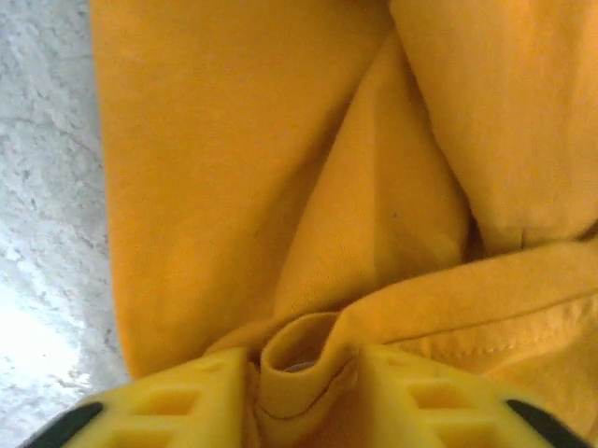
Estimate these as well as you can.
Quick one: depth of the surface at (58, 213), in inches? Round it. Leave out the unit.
4

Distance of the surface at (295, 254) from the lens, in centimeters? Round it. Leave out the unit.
9

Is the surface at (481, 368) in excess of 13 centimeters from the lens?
No.

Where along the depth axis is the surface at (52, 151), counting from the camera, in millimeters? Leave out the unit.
91

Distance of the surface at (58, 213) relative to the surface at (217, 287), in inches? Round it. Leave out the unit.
2

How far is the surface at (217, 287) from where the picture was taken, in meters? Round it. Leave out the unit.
0.09

